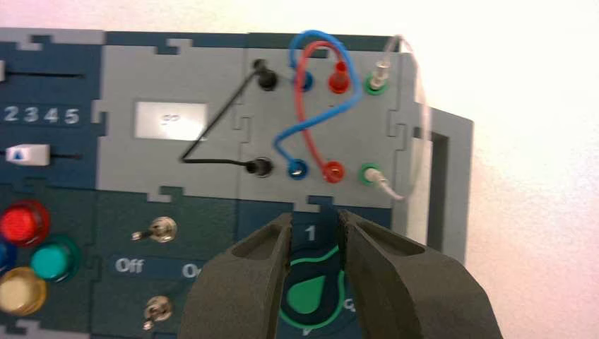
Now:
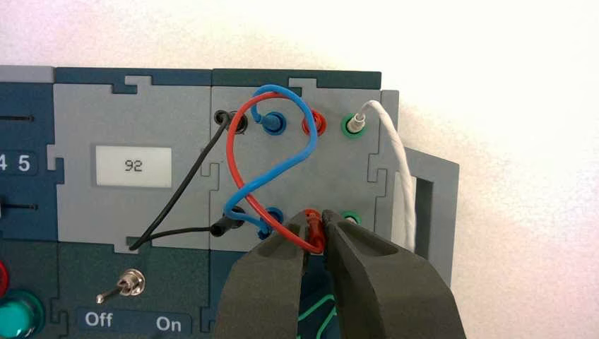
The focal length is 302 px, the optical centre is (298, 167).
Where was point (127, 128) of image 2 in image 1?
[167, 85]
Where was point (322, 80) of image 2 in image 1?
[346, 43]
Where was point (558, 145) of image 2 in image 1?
[565, 123]
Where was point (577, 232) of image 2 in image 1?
[587, 207]
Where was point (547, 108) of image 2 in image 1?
[554, 88]
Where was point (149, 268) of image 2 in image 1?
[180, 216]
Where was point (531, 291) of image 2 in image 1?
[544, 265]
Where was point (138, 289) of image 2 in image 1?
[169, 237]
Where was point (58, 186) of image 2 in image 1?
[101, 138]
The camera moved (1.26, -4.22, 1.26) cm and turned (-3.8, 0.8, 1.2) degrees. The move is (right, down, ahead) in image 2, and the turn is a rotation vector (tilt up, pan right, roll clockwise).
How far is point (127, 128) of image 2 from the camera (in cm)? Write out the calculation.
Match in image 1: (167, 85)
Lens distortion: small
Corrected for the turn = (167, 85) rotated by (3.8, -0.8, -1.2) degrees = (157, 65)
Parallax in y = 65 − 128 = -63 px
Pixels from centre = 65 − 167 = -102 px
Depth = (focal length × move down − pixels from centre × move ahead) ÷ parallax = (302 × (-4.22) − (-102) × 1.26) ÷ (-63) = (-1274.44 − (-128.52)) ÷ (-63) = -1145.92 ÷ (-63) = 18.2 cm
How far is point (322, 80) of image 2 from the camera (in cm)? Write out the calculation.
Match in image 1: (346, 43)
Lens distortion: small
Corrected for the turn = (346, 43) rotated by (3.8, -0.8, -1.2) degrees = (340, 18)
Parallax in y = 18 − 80 = -62 px
Pixels from centre = 18 − 167 = -149 px
Depth = (focal length × move down − pixels from centre × move ahead) ÷ parallax = (302 × (-4.22) − (-149) × 1.26) ÷ (-62) = (-1274.44 − (-187.74)) ÷ (-62) = -1086.7 ÷ (-62) = 17.5 cm
